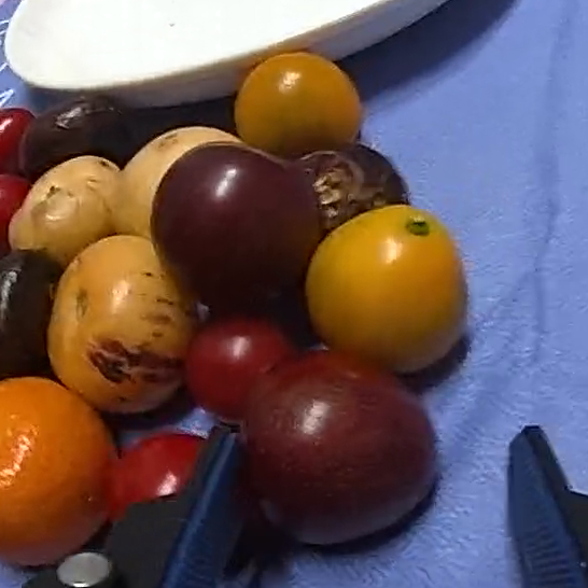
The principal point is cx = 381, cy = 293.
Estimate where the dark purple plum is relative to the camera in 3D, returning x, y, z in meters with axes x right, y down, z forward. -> [-0.006, 0.031, 0.116]
